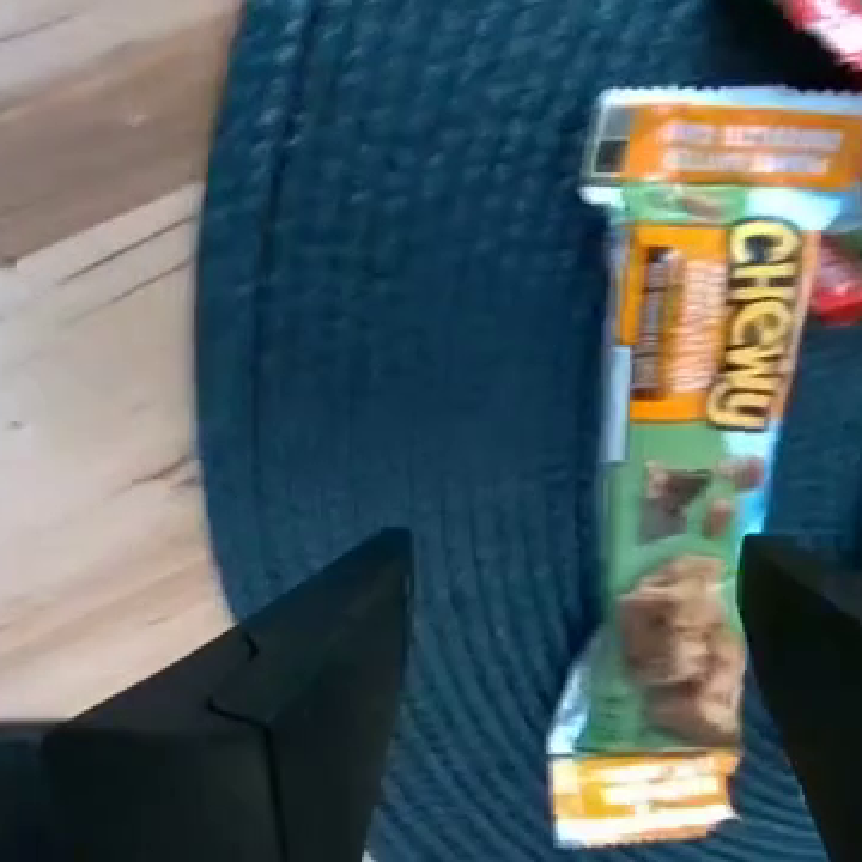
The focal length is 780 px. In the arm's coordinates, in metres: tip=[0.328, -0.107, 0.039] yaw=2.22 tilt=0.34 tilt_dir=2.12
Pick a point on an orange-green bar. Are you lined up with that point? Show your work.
Orange-green bar: at (690, 468)
Spot straight below the gripper: (506, 468)
Gap right in the picture ~ 0.030 m
Gap up in the picture ~ 0.003 m
Picture right, in the arm's axes = (cos(yaw), sin(yaw)) = (cos(2.22), sin(2.22)) = (-0.605, 0.797)
Picture up, in the arm's axes = (-sin(yaw), cos(yaw)) = (-0.797, -0.605)
Move = gap right * picture right + gap up * picture up = 0.030 * (-0.605, 0.797) + 0.003 * (-0.797, -0.605) = (-0.021, 0.022) m
Goal = tip + move = (0.328, -0.107) + (-0.021, 0.022) = (0.307, -0.085) m
Distance to move = sqrt((-0.021)**2 + 0.022**2) = 0.030 m
Lined up (within 0.02 m)? 0.030 >= 0.02, so no
